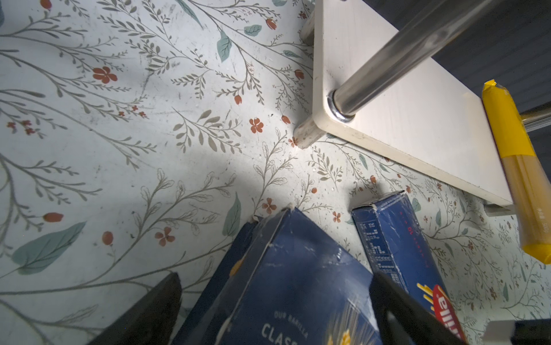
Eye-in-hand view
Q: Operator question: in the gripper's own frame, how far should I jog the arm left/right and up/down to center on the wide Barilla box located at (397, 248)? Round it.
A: right by 12 cm, down by 6 cm
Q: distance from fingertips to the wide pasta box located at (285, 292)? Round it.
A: 1 cm
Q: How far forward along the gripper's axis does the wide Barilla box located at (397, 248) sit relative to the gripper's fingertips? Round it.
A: 8 cm
